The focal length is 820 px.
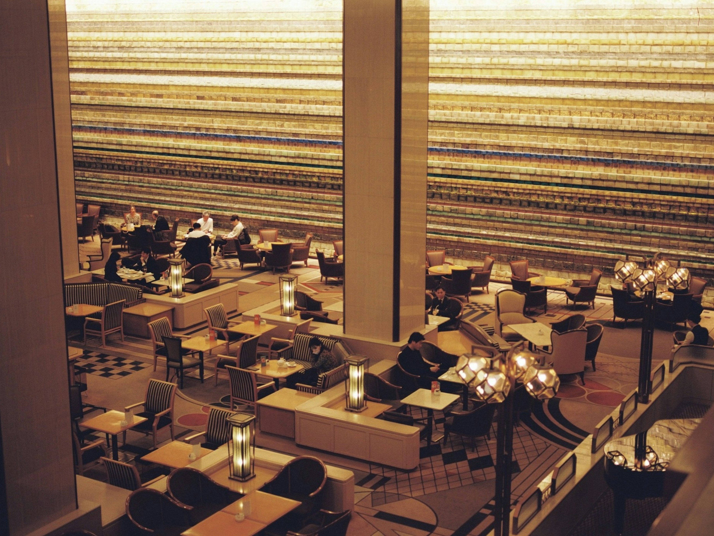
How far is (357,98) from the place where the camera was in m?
9.42

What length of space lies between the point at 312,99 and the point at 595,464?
1124cm

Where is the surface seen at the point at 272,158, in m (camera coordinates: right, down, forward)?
(-1.79, -2.34, 17.57)

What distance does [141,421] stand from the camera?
26.2ft

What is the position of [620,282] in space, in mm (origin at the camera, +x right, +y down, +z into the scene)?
(3029, 166, 9442)

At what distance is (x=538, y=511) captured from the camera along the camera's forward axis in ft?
20.0

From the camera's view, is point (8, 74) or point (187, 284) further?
point (187, 284)

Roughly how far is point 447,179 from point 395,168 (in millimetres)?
6192

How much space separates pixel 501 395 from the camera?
468cm

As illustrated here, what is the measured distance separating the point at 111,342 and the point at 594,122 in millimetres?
8439

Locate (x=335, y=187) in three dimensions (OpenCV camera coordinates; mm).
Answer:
(-432, -1636, 16845)

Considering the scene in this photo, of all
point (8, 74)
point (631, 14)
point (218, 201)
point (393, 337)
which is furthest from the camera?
point (218, 201)

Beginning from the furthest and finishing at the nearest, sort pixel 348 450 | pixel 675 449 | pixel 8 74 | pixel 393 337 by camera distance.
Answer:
pixel 393 337, pixel 348 450, pixel 675 449, pixel 8 74

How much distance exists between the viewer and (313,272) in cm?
1603

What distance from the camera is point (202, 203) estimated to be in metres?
18.9

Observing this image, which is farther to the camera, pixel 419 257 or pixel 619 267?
pixel 419 257

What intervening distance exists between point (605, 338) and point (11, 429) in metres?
8.76

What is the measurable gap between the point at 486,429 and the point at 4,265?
483cm

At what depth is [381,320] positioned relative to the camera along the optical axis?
9788 millimetres

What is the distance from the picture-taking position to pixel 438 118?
49.8 ft

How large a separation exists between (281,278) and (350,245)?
2.09m

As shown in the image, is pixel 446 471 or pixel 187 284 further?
pixel 187 284

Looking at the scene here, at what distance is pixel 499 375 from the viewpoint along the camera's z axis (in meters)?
4.66
